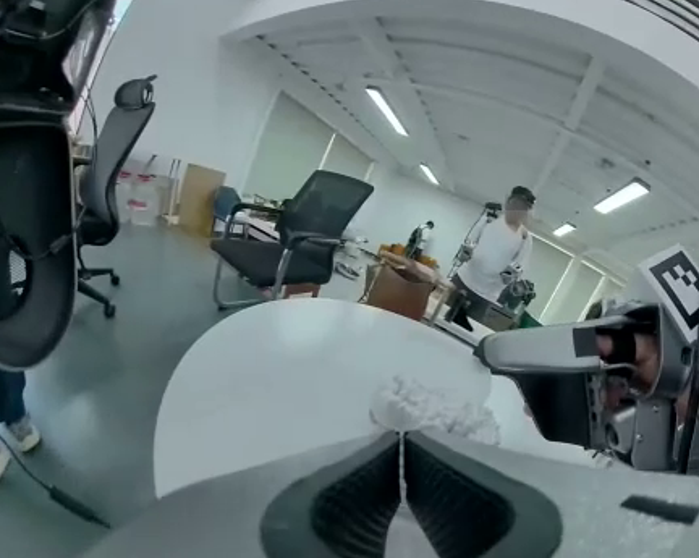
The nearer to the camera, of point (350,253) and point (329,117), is point (329,117).
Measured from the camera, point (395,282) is 0.98 m away.
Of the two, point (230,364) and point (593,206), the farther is point (593,206).
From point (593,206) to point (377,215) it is 4.30 m.
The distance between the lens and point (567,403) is 0.12 m.
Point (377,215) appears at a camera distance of 5.66 m.
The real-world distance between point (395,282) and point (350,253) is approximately 5.06 m.
